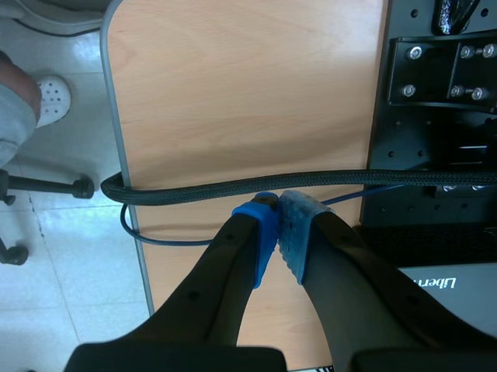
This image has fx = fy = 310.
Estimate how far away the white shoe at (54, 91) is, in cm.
87.5
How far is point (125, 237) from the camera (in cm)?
106.9
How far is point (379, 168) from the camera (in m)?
0.298
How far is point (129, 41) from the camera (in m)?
0.251
